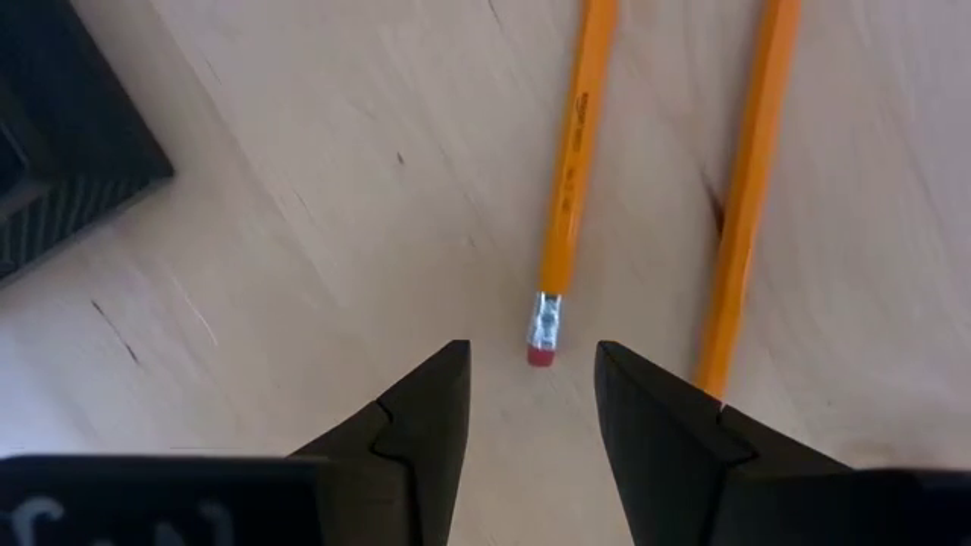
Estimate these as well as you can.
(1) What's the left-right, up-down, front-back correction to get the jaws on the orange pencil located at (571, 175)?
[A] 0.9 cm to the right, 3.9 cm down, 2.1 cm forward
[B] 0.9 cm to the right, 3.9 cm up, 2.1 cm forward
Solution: [B] 0.9 cm to the right, 3.9 cm up, 2.1 cm forward
